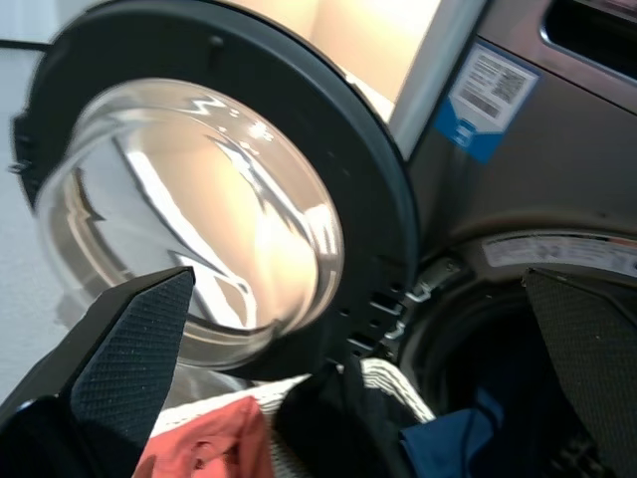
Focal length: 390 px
[request] Give the depth of point (54, 103) relative to the camera.
[reply] From the lens, point (54, 103) is about 34.2 cm away.
[request] Report the depth value at point (528, 147).
[reply] In camera coordinates, point (528, 147) has a depth of 27.7 cm.
[request] What's the z-distance of point (55, 210) from the camera?
[reply] The distance between the lens and point (55, 210) is 37.0 cm.
[request] Point (131, 460) or point (558, 461): which one is nearer the camera?
[reply] When point (131, 460) and point (558, 461) are compared by distance to the camera, the closer is point (131, 460).
